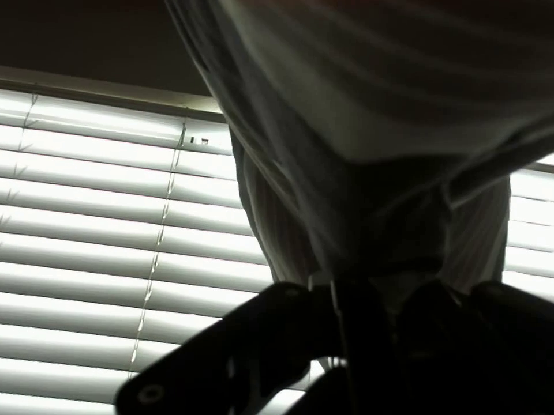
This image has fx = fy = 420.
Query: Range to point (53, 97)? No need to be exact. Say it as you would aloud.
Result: Seventy-one centimetres.
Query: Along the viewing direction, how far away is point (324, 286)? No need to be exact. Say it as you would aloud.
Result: Thirteen centimetres.
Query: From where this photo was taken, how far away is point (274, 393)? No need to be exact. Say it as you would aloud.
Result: Twelve centimetres.
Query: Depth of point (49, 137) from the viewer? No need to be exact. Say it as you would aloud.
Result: Seventy-one centimetres.
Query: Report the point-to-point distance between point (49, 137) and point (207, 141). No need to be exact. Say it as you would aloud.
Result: Twenty-five centimetres.
